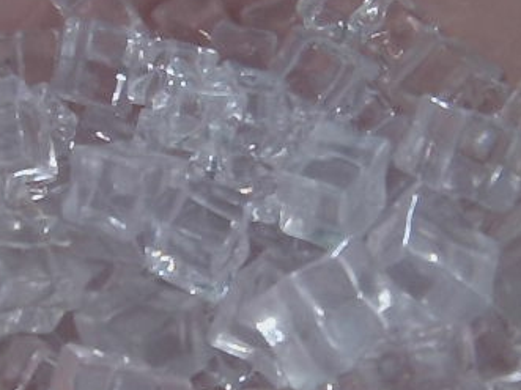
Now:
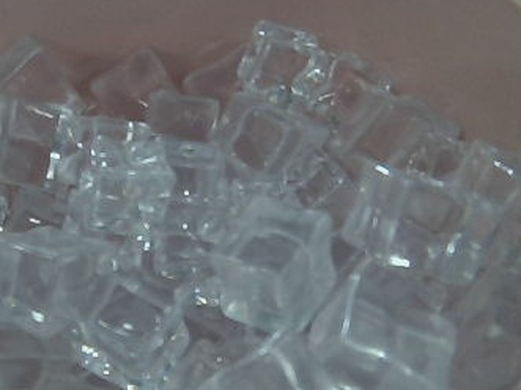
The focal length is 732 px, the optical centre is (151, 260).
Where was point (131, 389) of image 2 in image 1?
[196, 293]
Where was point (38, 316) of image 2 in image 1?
[115, 222]
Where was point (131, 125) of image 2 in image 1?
[200, 50]
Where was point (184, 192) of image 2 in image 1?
[249, 116]
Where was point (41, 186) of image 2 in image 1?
[109, 105]
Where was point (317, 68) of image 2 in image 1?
[374, 6]
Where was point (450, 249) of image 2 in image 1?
[494, 178]
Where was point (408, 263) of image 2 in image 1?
[456, 189]
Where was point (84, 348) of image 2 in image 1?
[156, 253]
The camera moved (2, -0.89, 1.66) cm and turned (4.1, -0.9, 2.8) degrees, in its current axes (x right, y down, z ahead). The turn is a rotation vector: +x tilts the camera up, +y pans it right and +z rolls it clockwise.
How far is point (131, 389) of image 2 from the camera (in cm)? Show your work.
Match in image 1: (196, 293)
Lens distortion: small
With the camera's turn undone = (196, 293) rotated by (-4.1, 0.9, -2.8) degrees = (211, 343)
Disparity in x = 211 - 131 = 80 px
Pixels from centre = 211 - 151 = 60 px
Depth = (focal length * move right - pixels from centre * move ahead) / disparity = (732 * 2 - 60 * 1.66) / 80 = (1464 - 99.6) / 80 = 1364.4 / 80 = 17.1 cm
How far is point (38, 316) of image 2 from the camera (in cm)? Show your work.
Match in image 1: (115, 222)
Lens distortion: small
With the camera's turn undone = (115, 222) rotated by (-4.1, 0.9, -2.8) degrees = (126, 276)
Disparity in x = 126 - 38 = 88 px
Pixels from centre = 126 - 151 = -25 px
Depth = (focal length * move right - pixels from centre * move ahead) / disparity = (732 * 2 - (-25) * 1.66) / 88 = (1464 - (-41.5)) / 88 = 1505.5 / 88 = 17.1 cm
